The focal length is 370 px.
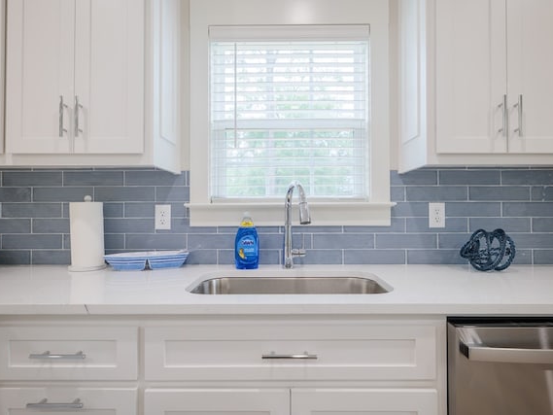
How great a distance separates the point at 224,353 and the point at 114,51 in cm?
122

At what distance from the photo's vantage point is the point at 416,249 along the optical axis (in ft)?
5.93

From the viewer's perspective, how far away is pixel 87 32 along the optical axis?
58.5 inches

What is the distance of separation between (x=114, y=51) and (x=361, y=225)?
4.33 ft

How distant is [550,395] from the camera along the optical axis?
1054 millimetres

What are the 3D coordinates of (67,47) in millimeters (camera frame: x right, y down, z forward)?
(-831, -638, 1491)

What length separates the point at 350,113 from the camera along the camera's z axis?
6.10ft

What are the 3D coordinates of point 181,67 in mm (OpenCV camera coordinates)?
(-469, -691, 1836)

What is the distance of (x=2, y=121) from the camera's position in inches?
59.4

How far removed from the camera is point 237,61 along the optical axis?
6.07 feet

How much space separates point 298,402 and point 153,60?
136 cm

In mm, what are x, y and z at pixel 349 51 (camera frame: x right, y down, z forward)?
(366, -779, 1845)

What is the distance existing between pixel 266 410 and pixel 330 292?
0.66 meters

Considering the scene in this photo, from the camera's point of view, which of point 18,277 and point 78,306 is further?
point 18,277

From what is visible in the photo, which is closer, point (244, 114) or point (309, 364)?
point (309, 364)

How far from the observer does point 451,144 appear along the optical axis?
1467mm

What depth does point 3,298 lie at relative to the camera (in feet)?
3.88

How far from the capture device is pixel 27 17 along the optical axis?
149 centimetres

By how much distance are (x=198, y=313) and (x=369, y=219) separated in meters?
1.01

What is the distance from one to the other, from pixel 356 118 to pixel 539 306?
1135 millimetres

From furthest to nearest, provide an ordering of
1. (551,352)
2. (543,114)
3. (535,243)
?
(535,243)
(543,114)
(551,352)

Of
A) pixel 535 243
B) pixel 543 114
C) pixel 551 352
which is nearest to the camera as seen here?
pixel 551 352

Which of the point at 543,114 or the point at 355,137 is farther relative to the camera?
the point at 355,137
